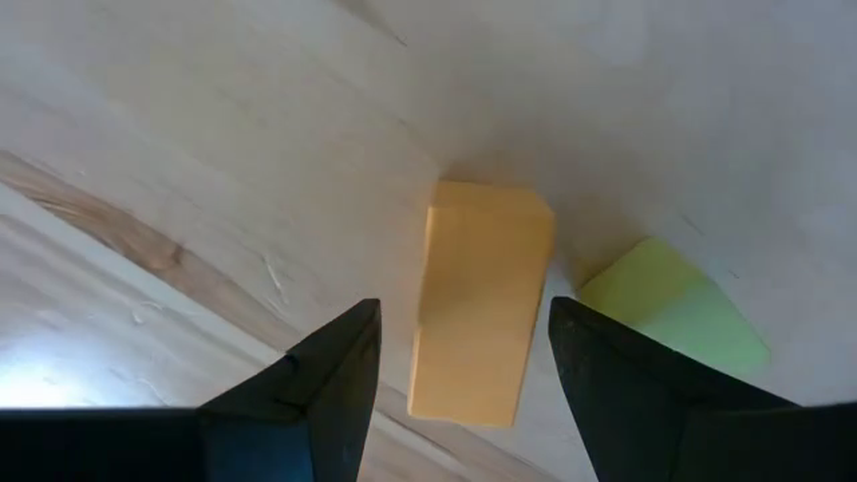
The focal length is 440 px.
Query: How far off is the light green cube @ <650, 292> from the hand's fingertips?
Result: Approximately 52 millimeters.
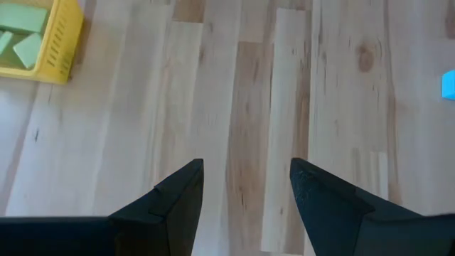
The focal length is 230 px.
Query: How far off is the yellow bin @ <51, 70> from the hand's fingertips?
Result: Approximately 242 millimeters.
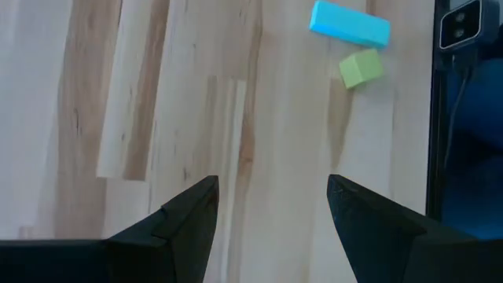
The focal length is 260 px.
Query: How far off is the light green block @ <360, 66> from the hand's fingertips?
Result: Approximately 211 millimeters.
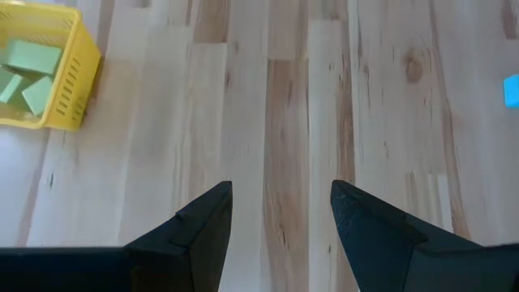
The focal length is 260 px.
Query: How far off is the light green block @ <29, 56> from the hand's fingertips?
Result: Approximately 321 millimeters.
